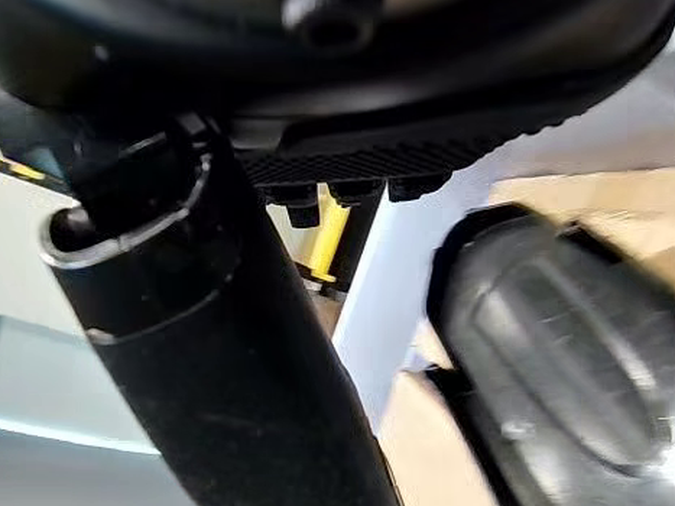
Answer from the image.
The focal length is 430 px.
Input: what depth is pixel [229, 446] at
Answer in inches. Tell me briefly.
Output: 2.6 inches, roughly.
Input: Please report the distance between the lens and pixel [489, 434]. Answer in inches. Tell me briefly.
Output: About 11.3 inches.
Input: Taking pixel [581, 466] as the closer one, how much farther is pixel [522, 430]? Answer in inches. Tell me briefly.
Output: Depth difference is 1.4 inches.
Input: Let me know the depth of pixel [255, 353]. Answer in inches. Tell me briefly.
Output: Approximately 2.5 inches.
